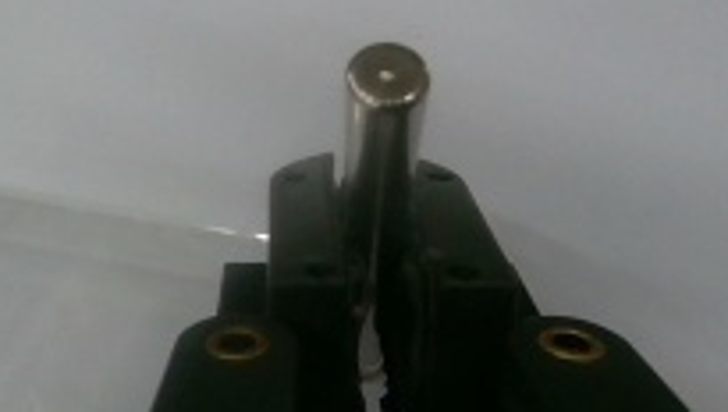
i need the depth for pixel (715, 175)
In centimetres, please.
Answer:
About 14.1 centimetres.
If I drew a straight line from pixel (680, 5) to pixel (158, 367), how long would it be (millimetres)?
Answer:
About 122 millimetres.
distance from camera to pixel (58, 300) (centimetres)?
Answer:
About 13.1 centimetres.
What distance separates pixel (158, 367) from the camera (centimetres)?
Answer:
About 11.5 centimetres.
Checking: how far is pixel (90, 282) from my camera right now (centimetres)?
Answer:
About 13.2 centimetres.
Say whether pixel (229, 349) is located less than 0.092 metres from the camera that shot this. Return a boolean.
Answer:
True
